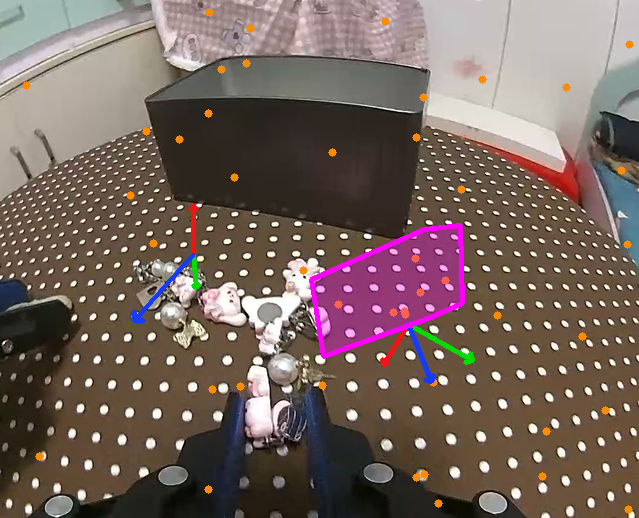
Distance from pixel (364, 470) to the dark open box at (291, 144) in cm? approx. 14.4 centimeters
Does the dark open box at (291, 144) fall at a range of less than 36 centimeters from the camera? yes
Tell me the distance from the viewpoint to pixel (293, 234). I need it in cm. approx. 19.2 centimeters
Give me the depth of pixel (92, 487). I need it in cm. approx. 9.5 centimeters
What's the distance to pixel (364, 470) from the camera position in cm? approx. 6.9 centimeters
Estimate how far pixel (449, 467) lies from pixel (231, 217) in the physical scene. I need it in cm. approx. 16.4 centimeters
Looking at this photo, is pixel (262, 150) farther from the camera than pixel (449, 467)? yes
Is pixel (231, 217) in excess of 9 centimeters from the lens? yes
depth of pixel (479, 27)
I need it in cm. approx. 110.8 centimeters
